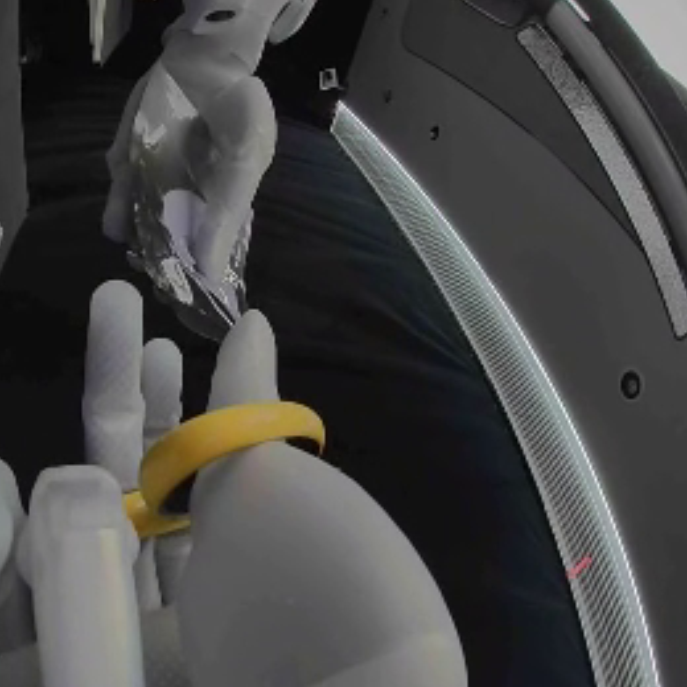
- Depth estimate for the surface at (495, 484), please. I need it in meters. No need to be exact.
- The surface at (495, 484) sits about 1.25 metres away.
- What depth does the camera see the surface at (471, 294) at? I need it in meters. No need to be exact.
- It's about 1.76 metres away.
- Guess how far the surface at (461, 474) is from the lens. I need it in meters. No need to be exact.
- 1.18 metres or so.
- farther from camera: the surface at (305, 347) than the surface at (508, 162)? True or false?
- False.
- camera to the surface at (114, 260) distance pls
I need it in meters. No need to be exact.
- About 0.90 metres.
- The surface at (14, 416) is how far from the camera? I need it in meters. No need to be exact.
- 0.50 metres.
